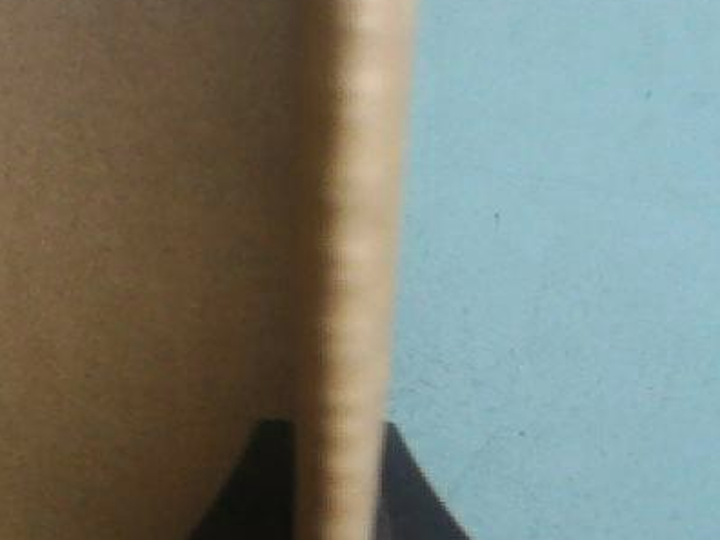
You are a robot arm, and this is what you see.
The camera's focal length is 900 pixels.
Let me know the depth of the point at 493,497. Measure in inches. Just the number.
14.0
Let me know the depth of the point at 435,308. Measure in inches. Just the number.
14.4
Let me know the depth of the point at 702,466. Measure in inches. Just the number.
14.4
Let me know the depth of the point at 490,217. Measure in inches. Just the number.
14.8
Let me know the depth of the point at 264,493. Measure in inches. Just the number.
3.8
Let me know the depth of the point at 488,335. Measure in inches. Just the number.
14.4
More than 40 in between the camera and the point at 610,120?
No
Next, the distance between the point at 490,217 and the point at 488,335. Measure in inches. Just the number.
1.9
